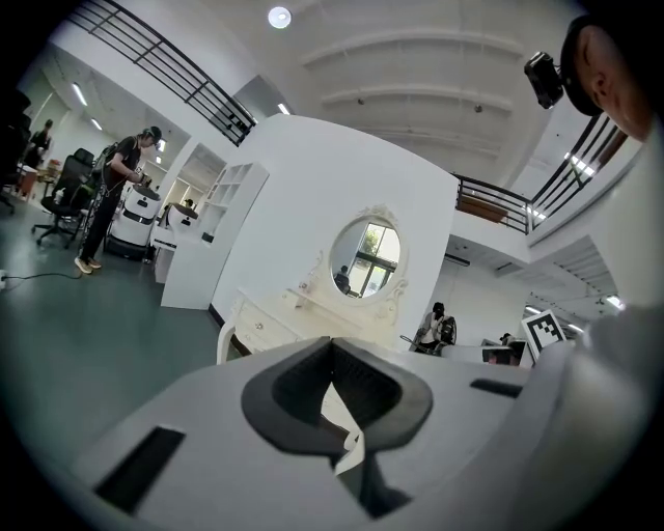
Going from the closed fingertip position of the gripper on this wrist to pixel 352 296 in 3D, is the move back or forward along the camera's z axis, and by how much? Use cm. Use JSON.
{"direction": "forward", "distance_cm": 89.3}

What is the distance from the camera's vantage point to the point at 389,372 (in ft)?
0.20

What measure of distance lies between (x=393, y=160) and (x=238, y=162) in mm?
2907

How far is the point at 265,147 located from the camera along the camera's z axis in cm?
219.4

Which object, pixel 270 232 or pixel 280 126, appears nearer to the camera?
pixel 270 232

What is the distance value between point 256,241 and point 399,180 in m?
1.46

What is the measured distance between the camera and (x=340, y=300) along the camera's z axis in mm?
1002

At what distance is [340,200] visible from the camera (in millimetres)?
1244

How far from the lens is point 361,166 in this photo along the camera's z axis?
1.26 meters

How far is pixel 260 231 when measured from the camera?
156.1cm

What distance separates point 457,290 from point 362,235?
9.282ft

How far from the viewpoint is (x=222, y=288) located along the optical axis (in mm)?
1605

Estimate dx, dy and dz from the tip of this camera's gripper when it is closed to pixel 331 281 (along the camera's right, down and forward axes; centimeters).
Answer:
(-1.1, 7.7, 95.0)

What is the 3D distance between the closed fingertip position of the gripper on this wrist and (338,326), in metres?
0.88

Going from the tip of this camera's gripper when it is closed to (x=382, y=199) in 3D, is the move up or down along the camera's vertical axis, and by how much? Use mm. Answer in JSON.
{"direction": "up", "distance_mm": 528}

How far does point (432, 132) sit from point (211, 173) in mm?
6545

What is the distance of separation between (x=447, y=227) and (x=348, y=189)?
82.3cm

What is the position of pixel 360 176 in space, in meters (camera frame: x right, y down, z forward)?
(0.245, -0.739, 1.233)

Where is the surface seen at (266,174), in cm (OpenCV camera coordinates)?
(-85.2, -114.1, 178.1)

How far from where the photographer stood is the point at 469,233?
2234 millimetres

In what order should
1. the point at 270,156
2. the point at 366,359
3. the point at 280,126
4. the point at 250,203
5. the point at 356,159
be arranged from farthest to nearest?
the point at 280,126, the point at 270,156, the point at 250,203, the point at 356,159, the point at 366,359

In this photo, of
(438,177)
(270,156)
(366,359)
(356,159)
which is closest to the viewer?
(366,359)

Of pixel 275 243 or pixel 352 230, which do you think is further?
pixel 275 243

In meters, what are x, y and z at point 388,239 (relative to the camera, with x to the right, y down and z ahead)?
(0.381, -0.159, 1.010)

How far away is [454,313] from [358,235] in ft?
9.42

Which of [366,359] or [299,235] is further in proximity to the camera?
[299,235]

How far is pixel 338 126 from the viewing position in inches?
62.71
